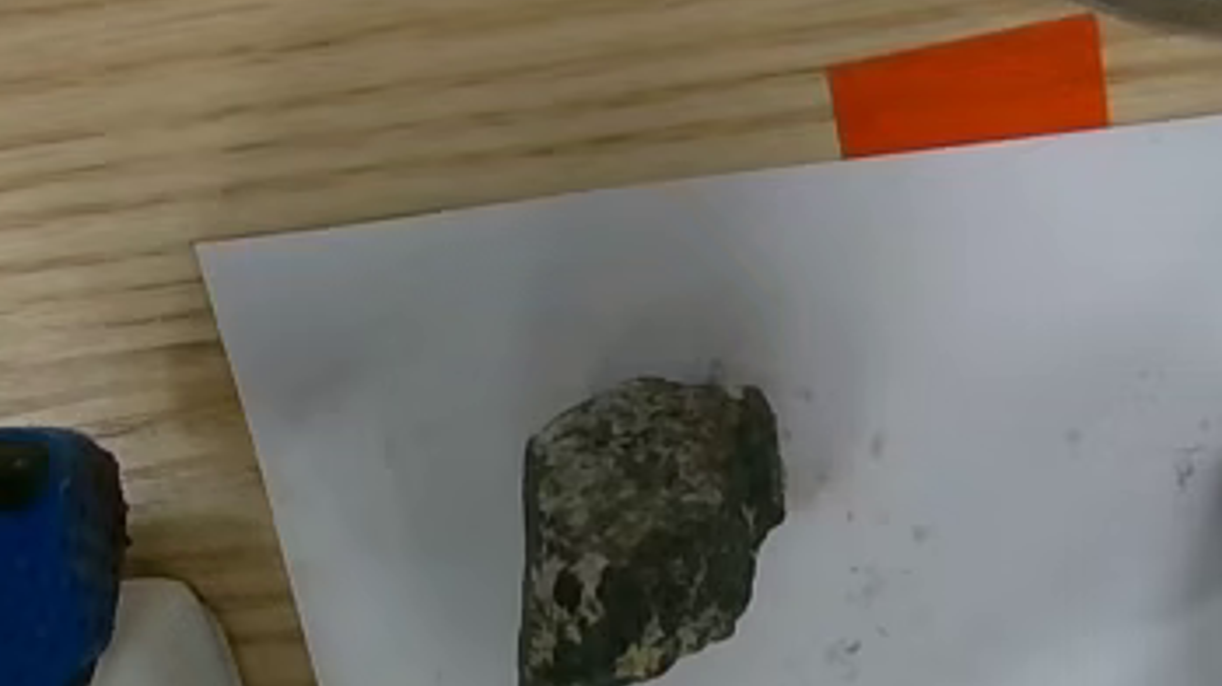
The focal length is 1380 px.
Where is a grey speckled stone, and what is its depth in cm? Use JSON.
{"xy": [649, 484], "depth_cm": 10.7}
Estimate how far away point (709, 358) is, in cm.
11.8
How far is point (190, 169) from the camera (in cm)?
11.5
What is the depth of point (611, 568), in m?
0.101
